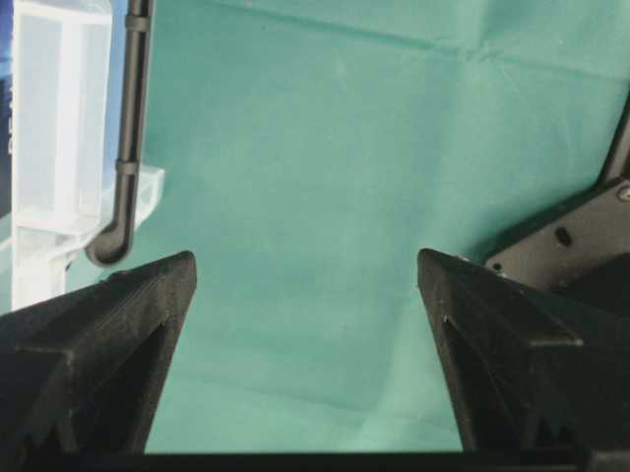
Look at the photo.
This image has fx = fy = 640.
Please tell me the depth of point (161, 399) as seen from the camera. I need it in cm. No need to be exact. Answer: 45 centimetres
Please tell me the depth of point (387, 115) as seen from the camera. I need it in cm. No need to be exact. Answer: 37 centimetres
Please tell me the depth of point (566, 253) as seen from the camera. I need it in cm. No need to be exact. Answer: 35 centimetres
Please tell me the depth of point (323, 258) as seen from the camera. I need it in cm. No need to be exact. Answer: 40 centimetres
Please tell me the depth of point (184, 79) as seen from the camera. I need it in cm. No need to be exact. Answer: 37 centimetres
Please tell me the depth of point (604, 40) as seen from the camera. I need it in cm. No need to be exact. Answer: 35 centimetres
